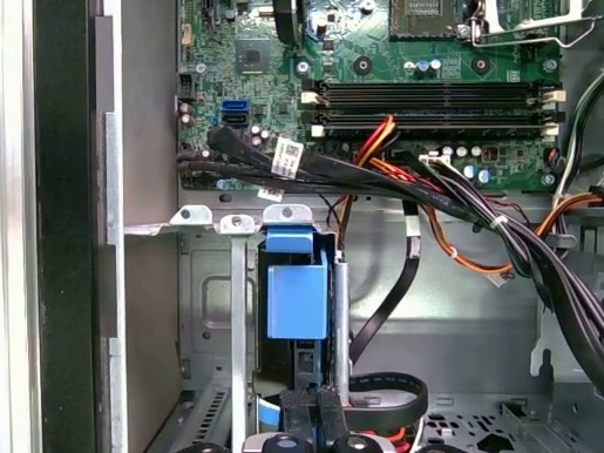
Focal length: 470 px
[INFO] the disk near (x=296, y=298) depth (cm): 16.5
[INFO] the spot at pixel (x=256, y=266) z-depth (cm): 17.1
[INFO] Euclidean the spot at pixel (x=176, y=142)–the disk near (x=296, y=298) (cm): 17.7
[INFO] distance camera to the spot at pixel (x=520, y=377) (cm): 32.5
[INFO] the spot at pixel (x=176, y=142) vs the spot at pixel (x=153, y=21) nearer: spot at pixel (x=153, y=21)
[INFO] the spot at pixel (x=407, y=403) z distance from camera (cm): 17.5
